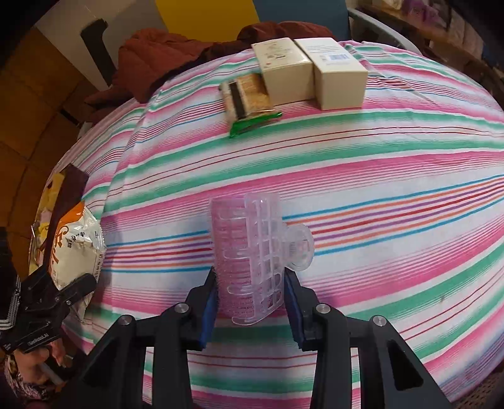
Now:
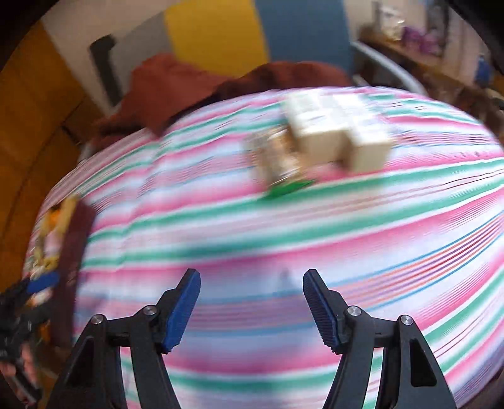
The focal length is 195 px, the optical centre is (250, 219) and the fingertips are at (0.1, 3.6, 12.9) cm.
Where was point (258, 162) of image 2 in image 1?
[227, 106]
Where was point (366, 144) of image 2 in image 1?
[335, 72]
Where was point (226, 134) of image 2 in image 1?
[202, 87]
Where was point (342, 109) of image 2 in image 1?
[313, 48]
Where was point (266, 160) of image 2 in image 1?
[232, 102]
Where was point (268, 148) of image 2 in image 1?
[236, 92]
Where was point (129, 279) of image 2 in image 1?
[108, 226]
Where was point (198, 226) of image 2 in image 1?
[166, 169]
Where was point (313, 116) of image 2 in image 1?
[281, 54]
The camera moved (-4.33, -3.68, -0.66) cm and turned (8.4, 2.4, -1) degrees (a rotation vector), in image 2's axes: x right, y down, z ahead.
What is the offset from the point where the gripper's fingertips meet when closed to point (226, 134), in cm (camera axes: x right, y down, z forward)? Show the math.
In image 1: (202, 87)
Lens distortion: too large to triangulate
Depth by eye ≈ 26.6 cm
Right of the camera ≈ -3.6 cm
Down from the camera ≈ -12.6 cm
Offset = (right, down, depth) − fingertips = (-3.6, -12.6, 26.6) − (0.1, 3.6, 12.9) = (-3.7, -16.2, 13.7) cm
If I closed now, would that point be between the fingertips? no
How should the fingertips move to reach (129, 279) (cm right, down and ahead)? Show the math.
In image 1: (108, 226)
Lens distortion: too large to triangulate
Depth by eye ≈ 19.2 cm
Right of the camera ≈ -14.6 cm
Down from the camera ≈ 7.2 cm
Offset = (right, down, depth) − fingertips = (-14.6, 7.2, 19.2) − (0.1, 3.6, 12.9) = (-14.7, 3.6, 6.3) cm
If I closed now, would that point be between the fingertips? no
